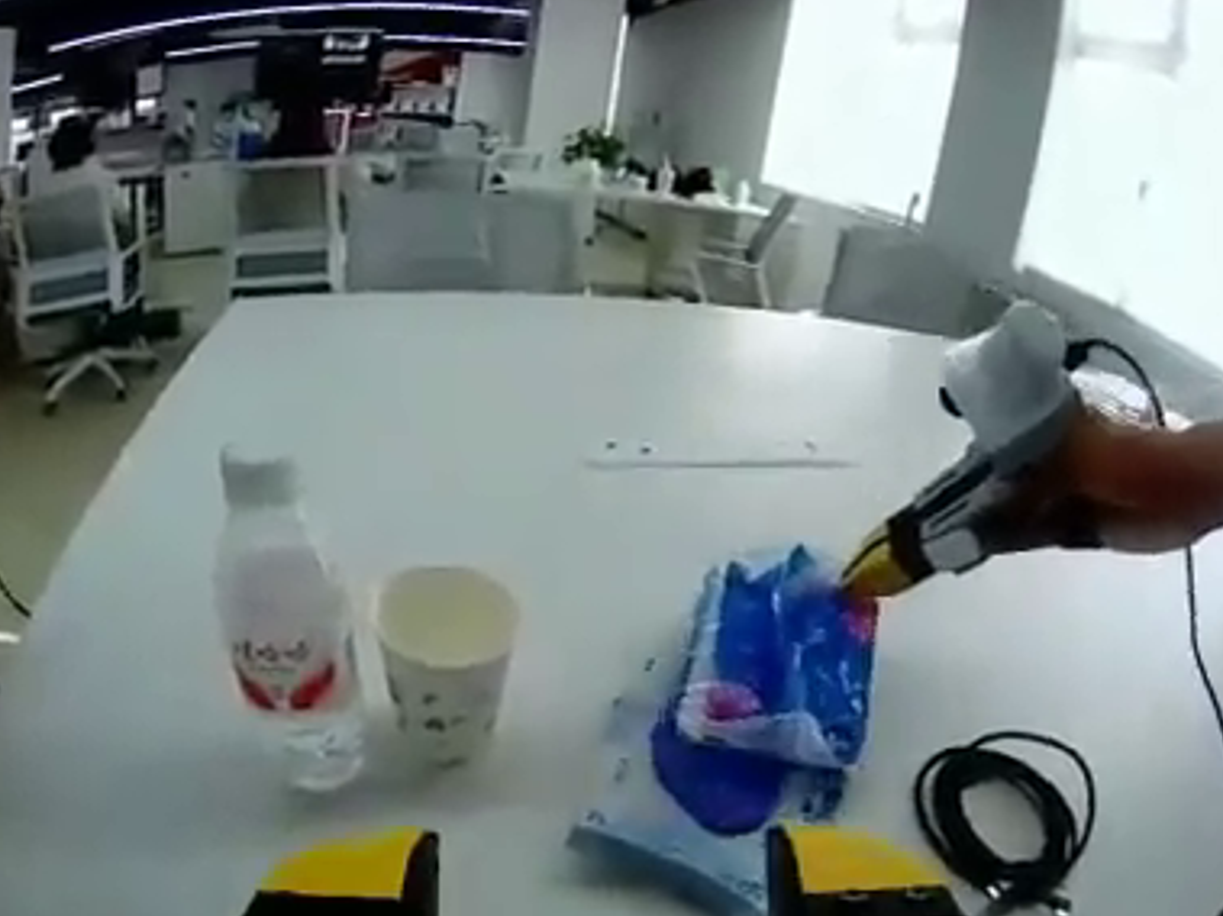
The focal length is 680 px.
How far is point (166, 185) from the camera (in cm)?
408.2
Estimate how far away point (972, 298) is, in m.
2.054
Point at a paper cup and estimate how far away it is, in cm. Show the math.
Location: (443, 620)
Endpoints: (448, 569), (448, 762)
Apparent size = 762 - 569 = 193 px
True size ~ 9.7 cm
Depth = focal length * true size / apparent size = 680 * 9.7 / 193 = 34.2 cm
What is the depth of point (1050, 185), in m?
2.262
